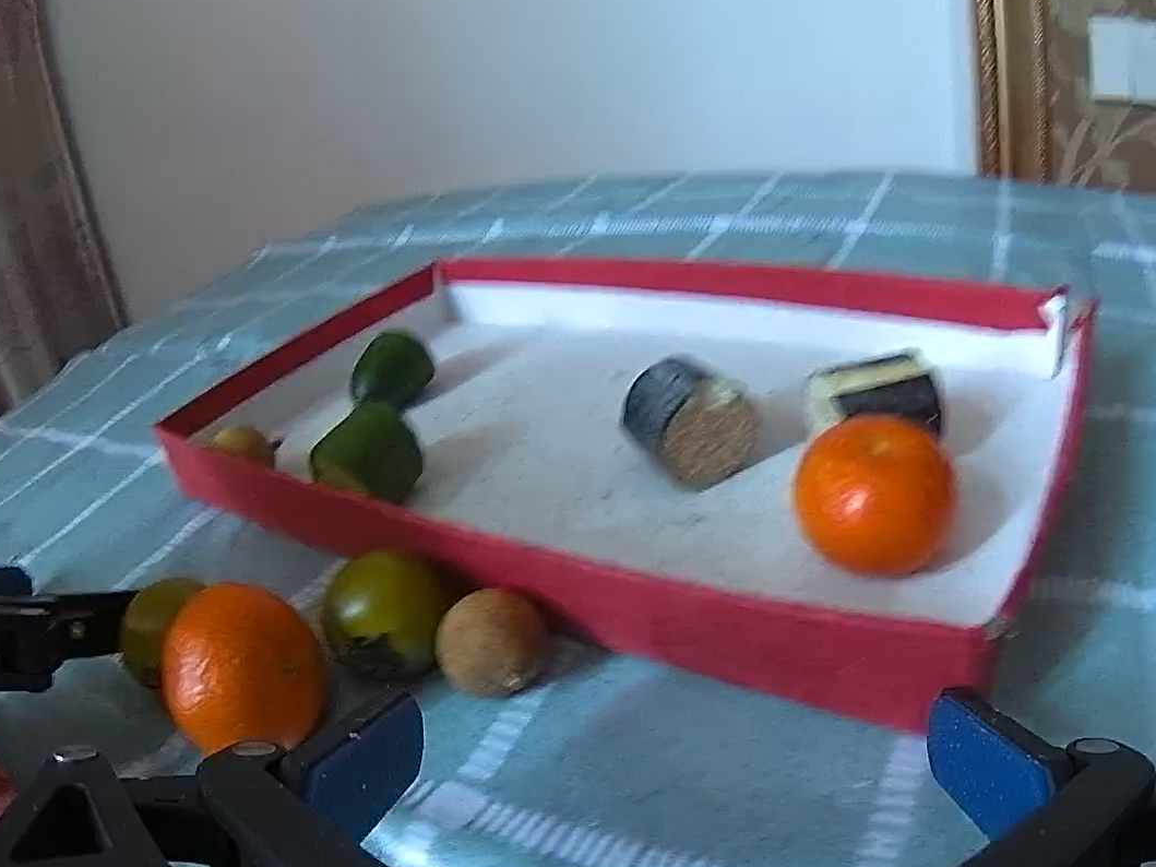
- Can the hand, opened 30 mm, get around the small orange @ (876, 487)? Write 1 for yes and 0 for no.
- 0
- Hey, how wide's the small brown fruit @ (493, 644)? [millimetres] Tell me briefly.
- Just about 27 mm.
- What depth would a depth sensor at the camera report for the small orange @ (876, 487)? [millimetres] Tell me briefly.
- 196 mm or so.
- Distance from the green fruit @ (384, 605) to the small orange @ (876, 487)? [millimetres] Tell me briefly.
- 124 mm or so.
